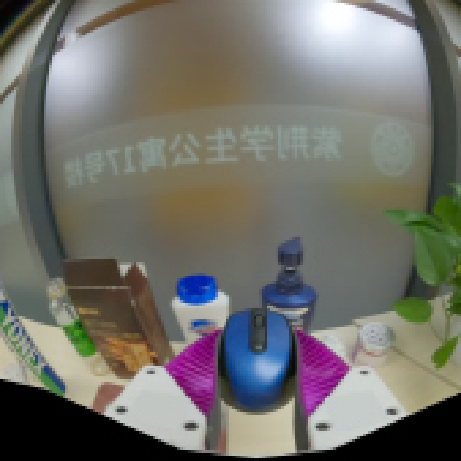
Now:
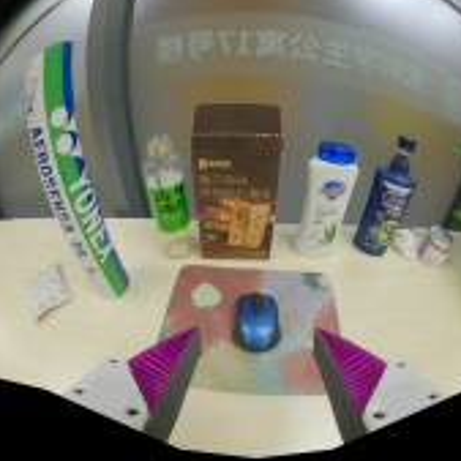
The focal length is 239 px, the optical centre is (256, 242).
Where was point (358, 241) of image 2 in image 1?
hidden
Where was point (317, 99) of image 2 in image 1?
[210, 207]
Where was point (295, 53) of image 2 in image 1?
[177, 159]
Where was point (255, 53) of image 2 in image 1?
[139, 168]
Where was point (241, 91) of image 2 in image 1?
[136, 212]
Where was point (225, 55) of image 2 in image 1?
[115, 176]
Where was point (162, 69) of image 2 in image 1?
[71, 194]
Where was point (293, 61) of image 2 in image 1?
[176, 170]
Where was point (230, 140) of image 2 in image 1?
[91, 292]
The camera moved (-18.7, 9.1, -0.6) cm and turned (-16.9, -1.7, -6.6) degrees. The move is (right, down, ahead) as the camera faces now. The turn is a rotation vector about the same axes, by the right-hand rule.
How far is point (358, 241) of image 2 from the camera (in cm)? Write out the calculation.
Match in image 1: hidden, so can't triangulate
Depth ≈ 43.9 cm
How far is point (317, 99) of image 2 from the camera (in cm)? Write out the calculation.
Match in image 1: (210, 207)
Lens distortion: too large to triangulate
Depth ≈ 42.0 cm
